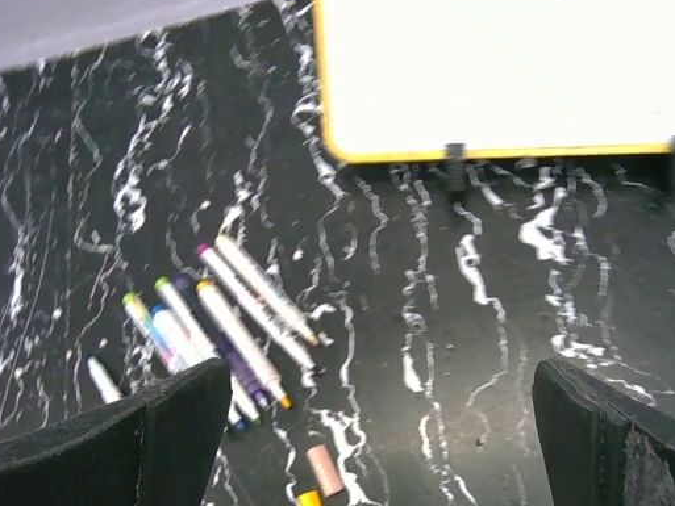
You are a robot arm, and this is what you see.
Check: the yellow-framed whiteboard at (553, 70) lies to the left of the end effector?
No.
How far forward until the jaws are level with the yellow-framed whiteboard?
24.4 cm.
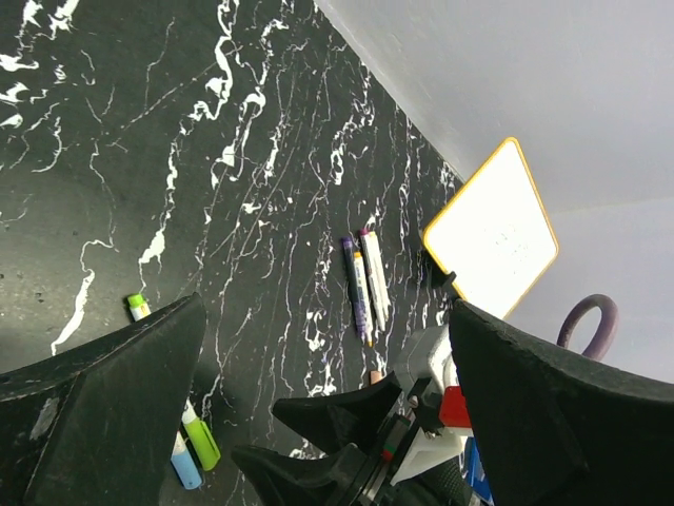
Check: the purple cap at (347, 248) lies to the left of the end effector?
No.
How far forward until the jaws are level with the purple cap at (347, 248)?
23.1 cm.
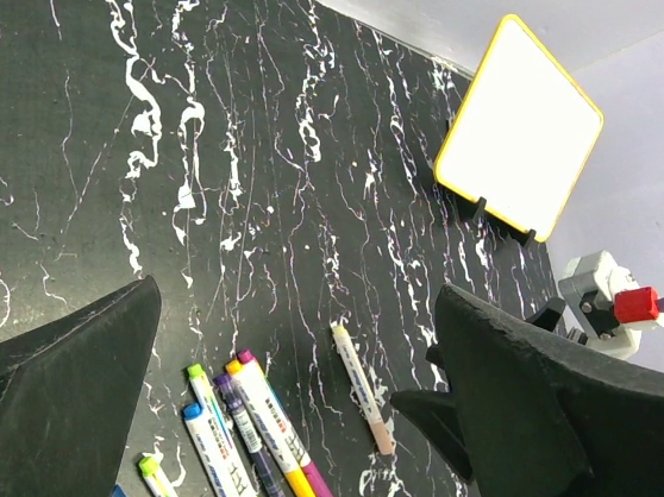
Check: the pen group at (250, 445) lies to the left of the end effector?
Yes.
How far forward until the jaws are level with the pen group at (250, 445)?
1.4 cm.
